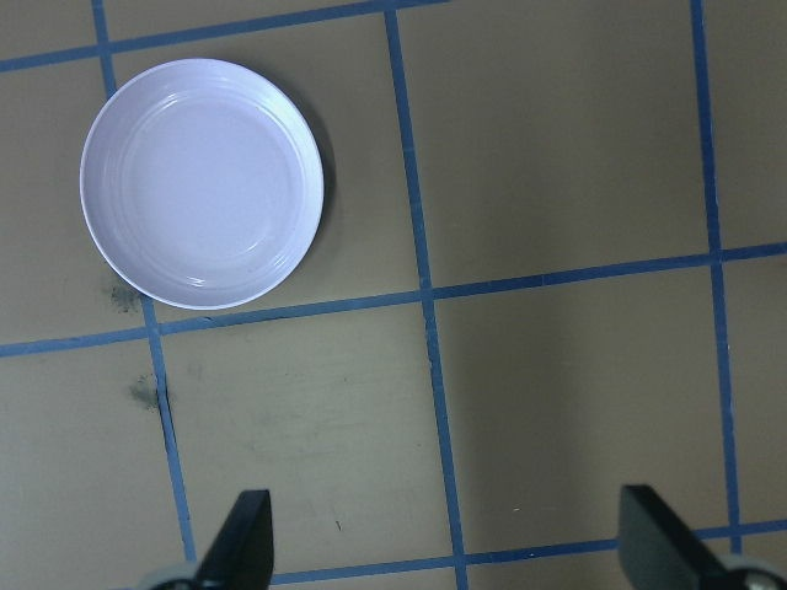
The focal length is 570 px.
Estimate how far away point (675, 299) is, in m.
0.47
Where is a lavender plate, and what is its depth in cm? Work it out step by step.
Location: (203, 183)
Edges: (192, 60), (210, 308)
Size in pixels = √((210 - 192)² + (308 - 60)²) = 249 px
True size ≈ 19.9 cm
Distance from the camera = focal length × true size / size in pixels = 570 × 19.9 / 249 = 45.6 cm
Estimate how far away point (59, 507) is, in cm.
51.4
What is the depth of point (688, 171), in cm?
46.3
